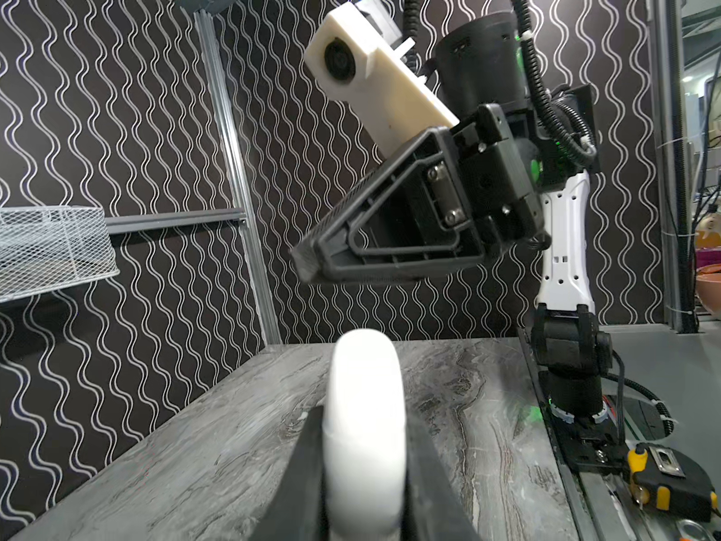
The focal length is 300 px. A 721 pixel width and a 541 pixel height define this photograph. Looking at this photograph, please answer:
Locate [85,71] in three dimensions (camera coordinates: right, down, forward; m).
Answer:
(-0.561, -0.380, 0.612)

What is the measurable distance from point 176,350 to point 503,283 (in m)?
0.79

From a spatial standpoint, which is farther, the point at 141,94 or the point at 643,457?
the point at 141,94

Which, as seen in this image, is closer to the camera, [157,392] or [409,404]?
[409,404]

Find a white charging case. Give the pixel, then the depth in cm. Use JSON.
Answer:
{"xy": [365, 411], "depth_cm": 7.2}

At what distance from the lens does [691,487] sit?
0.28 meters

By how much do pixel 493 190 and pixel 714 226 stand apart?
3.756 ft

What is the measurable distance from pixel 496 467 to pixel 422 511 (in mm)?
415

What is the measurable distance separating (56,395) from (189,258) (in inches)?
13.74

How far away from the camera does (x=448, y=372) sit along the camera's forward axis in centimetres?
61.8

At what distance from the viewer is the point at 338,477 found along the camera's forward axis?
6.7cm

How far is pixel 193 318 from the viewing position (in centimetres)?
78.7

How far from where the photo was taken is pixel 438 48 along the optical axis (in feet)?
0.67

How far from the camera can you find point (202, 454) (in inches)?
21.14

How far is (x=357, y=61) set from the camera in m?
0.15

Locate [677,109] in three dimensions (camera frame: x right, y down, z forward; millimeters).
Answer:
(567, -267, 506)

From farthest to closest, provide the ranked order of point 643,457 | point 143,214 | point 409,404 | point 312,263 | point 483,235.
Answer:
point 143,214, point 409,404, point 643,457, point 483,235, point 312,263

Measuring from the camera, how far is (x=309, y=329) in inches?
38.49
